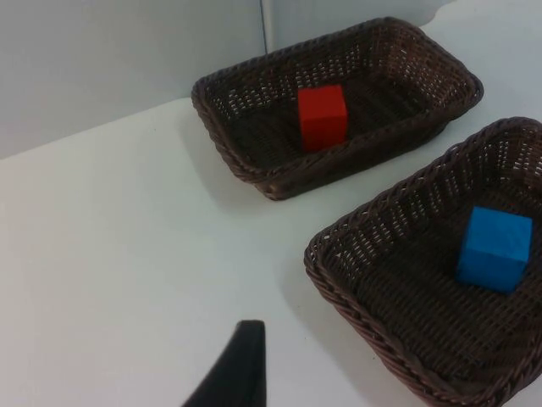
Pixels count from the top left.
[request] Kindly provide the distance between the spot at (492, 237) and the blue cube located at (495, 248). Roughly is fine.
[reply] 1 cm
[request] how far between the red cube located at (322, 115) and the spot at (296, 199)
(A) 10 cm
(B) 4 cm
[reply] A
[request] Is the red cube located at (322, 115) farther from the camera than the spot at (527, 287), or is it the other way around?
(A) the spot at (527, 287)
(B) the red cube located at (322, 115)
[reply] B
